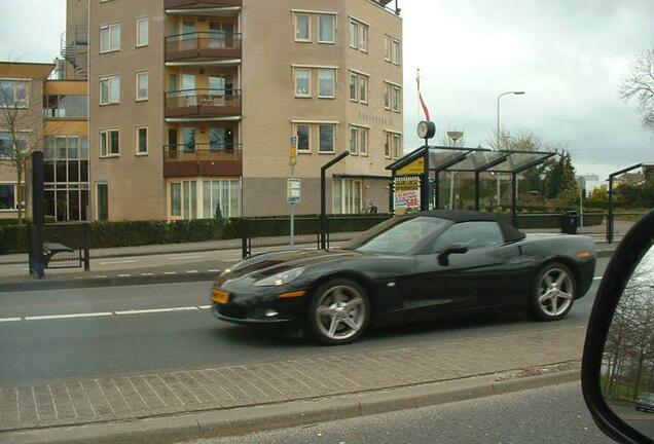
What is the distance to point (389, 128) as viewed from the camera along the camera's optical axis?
4478 cm

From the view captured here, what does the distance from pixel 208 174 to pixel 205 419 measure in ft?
116

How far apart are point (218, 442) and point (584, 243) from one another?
19.7 ft

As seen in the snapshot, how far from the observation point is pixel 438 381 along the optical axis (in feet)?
17.8

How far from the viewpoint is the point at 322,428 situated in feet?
15.1

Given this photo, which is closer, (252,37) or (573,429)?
(573,429)

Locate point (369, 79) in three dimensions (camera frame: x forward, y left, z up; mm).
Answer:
(42562, -2745, 9162)

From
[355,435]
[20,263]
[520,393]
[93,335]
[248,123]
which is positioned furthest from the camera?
[248,123]

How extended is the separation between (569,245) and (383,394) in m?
4.43

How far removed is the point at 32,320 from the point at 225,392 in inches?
197

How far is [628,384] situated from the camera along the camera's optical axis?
2066mm

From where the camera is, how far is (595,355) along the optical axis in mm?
2270

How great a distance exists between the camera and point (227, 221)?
3033 cm

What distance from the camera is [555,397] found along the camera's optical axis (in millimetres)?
5359

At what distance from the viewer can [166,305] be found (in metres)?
10.2

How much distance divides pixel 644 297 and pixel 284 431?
304 centimetres

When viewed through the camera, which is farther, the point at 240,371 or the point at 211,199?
the point at 211,199

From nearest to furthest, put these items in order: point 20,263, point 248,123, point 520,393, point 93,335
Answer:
1. point 520,393
2. point 93,335
3. point 20,263
4. point 248,123

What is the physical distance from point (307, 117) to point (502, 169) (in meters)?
22.9

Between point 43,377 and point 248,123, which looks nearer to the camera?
point 43,377

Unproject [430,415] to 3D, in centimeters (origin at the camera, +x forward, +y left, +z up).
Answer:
(491, -77, -144)

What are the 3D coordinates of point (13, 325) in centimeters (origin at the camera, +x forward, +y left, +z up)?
(855, 405, -134)

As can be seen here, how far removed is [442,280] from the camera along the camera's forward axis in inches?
296
